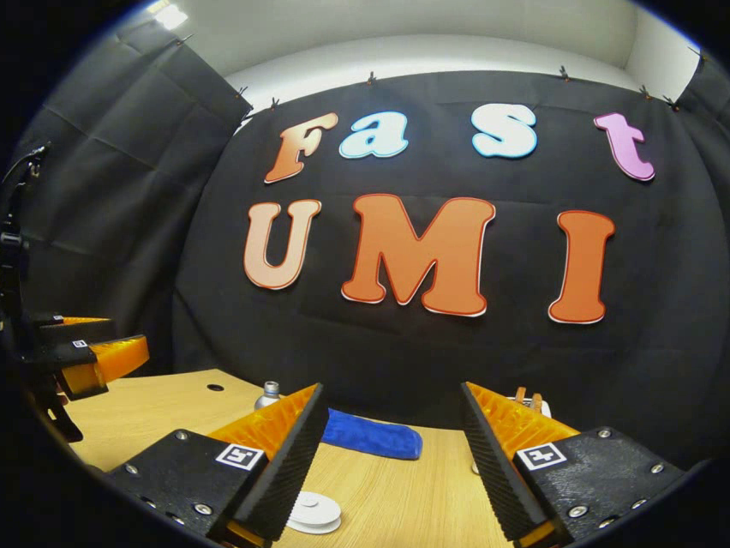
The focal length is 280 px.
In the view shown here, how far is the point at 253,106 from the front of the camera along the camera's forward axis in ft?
4.146

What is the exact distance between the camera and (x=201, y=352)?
34.88 inches

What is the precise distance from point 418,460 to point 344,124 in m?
1.174

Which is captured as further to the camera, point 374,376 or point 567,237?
point 374,376

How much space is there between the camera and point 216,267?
0.898 metres

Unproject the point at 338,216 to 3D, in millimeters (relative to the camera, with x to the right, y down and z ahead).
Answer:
(-75, -180, 742)

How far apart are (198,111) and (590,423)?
1998mm

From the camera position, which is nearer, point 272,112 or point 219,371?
point 219,371

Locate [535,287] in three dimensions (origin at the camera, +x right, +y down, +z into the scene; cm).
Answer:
(37.4, 3.7, 51.9)

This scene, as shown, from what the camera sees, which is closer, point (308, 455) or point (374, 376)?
point (308, 455)

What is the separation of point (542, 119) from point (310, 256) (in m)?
0.839

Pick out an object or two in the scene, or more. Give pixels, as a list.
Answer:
- white lid [314, 511]

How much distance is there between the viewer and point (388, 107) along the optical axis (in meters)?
0.810

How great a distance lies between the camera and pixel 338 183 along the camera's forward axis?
2.551 ft

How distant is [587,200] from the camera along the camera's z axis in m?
0.473

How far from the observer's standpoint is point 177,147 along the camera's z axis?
0.860m

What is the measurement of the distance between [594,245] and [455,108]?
2.095 ft

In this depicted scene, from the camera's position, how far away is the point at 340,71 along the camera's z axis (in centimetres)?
108.0
